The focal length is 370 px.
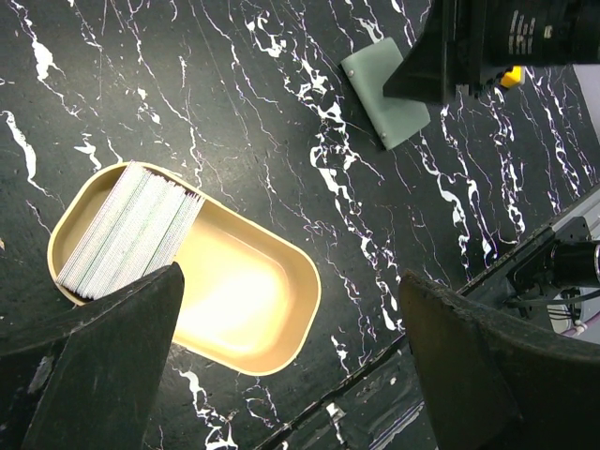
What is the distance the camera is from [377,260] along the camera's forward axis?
37.9cm

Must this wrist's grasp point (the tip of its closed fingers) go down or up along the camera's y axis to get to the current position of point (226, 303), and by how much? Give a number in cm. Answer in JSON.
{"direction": "down", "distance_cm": 4.3}

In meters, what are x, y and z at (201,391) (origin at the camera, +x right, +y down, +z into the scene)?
(-0.073, 0.130, 0.290)

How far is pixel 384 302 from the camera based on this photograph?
1.240 feet

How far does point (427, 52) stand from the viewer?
0.323 meters

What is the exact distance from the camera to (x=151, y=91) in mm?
295

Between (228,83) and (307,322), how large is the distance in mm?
216

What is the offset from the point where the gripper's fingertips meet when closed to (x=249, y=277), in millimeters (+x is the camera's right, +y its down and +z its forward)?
(-35, 23, 164)

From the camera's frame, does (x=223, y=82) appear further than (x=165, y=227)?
Yes

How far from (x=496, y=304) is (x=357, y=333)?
21.3cm

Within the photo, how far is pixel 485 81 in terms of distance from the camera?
0.301 m

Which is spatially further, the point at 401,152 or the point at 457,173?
the point at 457,173

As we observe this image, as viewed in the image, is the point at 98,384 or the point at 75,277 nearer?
the point at 98,384

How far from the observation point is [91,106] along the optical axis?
274 millimetres

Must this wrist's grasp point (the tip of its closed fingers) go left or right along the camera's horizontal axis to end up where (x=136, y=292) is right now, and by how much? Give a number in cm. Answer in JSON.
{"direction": "left", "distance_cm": 4.5}

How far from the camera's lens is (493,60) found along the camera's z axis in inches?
11.56

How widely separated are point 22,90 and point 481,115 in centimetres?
49.1

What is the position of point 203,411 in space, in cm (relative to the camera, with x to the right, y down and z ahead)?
(-7.1, 14.5, 28.9)

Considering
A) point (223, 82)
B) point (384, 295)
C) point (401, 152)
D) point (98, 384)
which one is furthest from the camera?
point (401, 152)

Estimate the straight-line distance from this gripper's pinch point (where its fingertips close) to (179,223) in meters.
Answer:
0.115

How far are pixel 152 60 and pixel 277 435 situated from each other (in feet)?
1.088

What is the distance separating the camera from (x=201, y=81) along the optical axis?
314 mm

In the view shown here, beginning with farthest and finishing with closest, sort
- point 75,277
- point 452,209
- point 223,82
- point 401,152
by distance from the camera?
point 452,209 > point 401,152 > point 223,82 > point 75,277

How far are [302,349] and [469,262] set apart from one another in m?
0.239

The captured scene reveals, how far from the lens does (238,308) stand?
1.002 ft

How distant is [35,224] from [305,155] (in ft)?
0.739

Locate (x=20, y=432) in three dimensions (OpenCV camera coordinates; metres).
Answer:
(-0.049, 0.037, 0.065)
